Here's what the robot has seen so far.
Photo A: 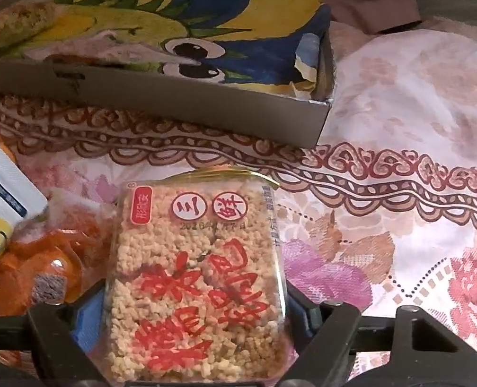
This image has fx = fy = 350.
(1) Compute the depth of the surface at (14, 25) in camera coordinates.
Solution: About 26.0 centimetres.
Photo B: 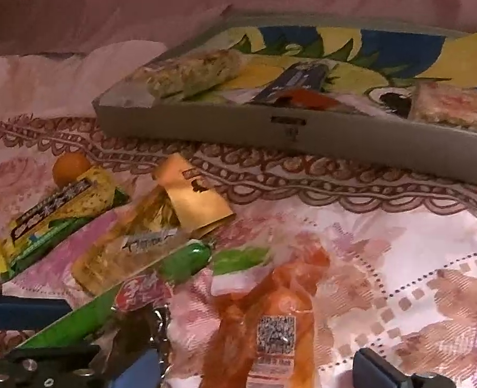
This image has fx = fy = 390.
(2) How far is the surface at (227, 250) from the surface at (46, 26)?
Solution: About 83.1 centimetres.
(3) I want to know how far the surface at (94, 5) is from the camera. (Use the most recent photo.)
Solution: About 68.4 centimetres.
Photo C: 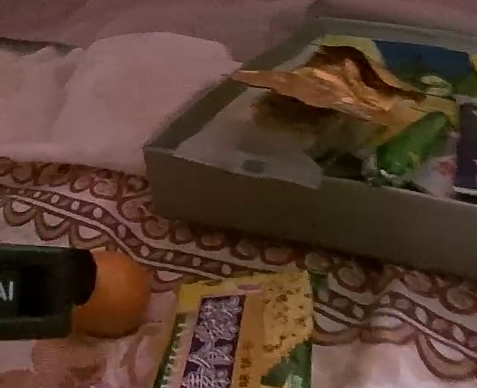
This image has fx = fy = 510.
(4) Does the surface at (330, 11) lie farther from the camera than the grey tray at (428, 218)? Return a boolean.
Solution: True
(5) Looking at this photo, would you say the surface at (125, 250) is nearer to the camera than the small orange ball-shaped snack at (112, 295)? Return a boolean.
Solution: False
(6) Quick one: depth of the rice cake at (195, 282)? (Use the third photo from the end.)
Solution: About 12.3 centimetres.
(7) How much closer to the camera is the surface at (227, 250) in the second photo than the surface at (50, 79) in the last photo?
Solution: 19.9 centimetres.
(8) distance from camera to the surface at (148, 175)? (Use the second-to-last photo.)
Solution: About 29.6 centimetres.
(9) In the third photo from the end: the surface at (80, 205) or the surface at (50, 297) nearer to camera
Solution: The surface at (50, 297).
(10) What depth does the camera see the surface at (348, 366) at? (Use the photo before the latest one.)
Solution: About 14.9 centimetres.
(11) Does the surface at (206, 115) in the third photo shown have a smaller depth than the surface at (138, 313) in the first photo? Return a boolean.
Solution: False
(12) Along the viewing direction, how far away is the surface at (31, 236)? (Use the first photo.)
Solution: About 17.0 centimetres.
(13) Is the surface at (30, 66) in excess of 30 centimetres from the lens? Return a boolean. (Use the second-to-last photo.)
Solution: True
